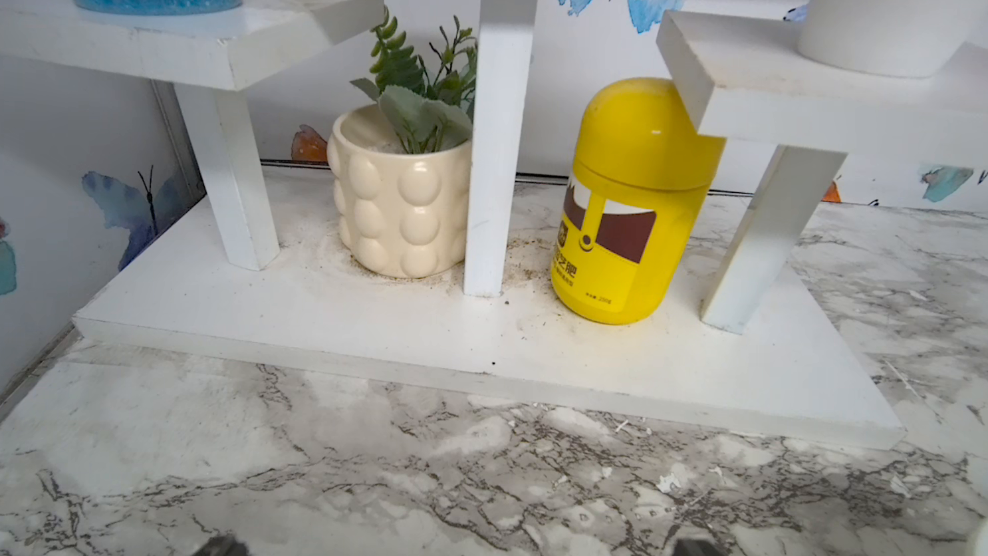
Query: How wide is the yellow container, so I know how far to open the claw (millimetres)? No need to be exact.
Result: 67 millimetres
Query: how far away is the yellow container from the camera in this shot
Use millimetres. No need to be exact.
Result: 216 millimetres
